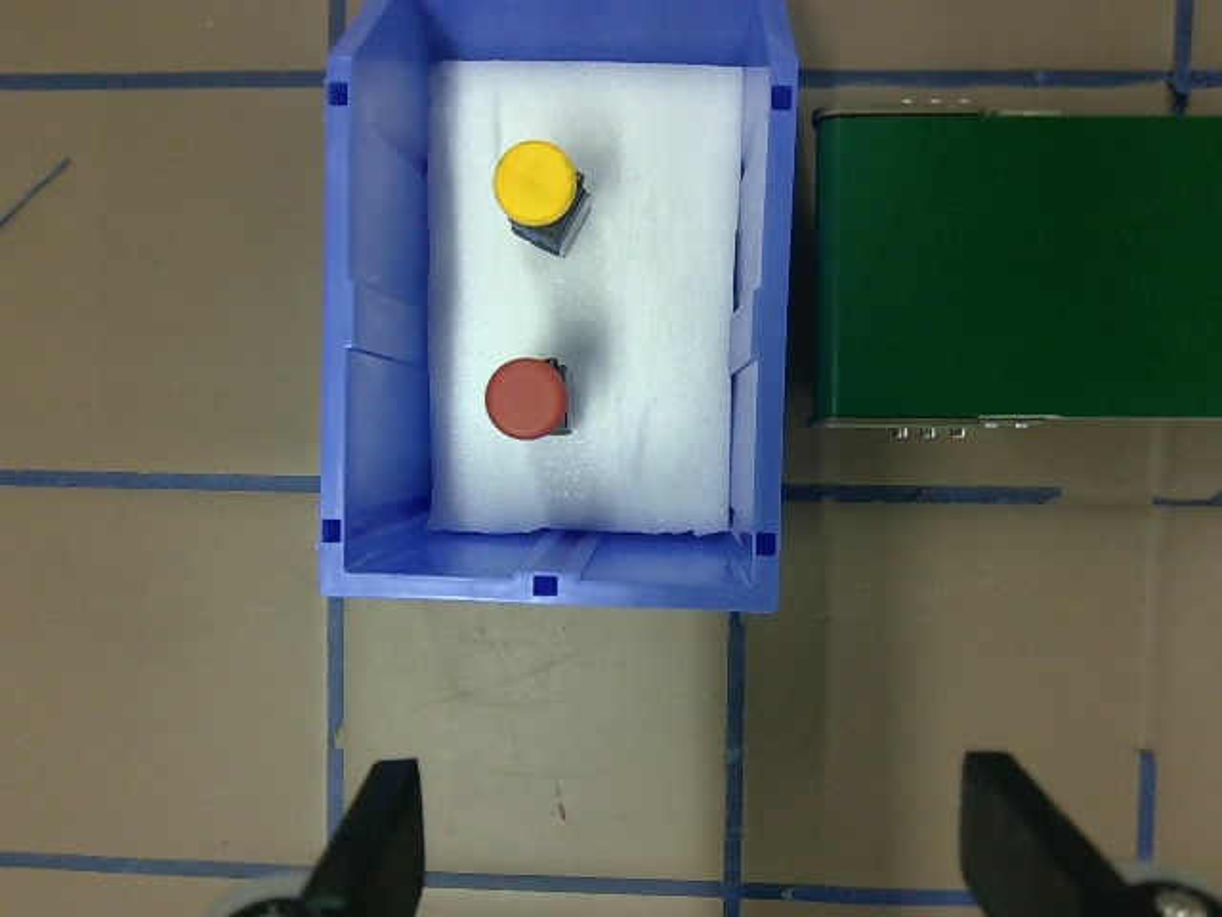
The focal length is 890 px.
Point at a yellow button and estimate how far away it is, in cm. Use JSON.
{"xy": [537, 176], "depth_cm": 41.0}
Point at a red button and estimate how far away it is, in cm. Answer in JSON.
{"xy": [527, 396], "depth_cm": 41.2}
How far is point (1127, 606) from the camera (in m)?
0.512
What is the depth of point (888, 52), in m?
0.507
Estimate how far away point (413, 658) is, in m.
0.534
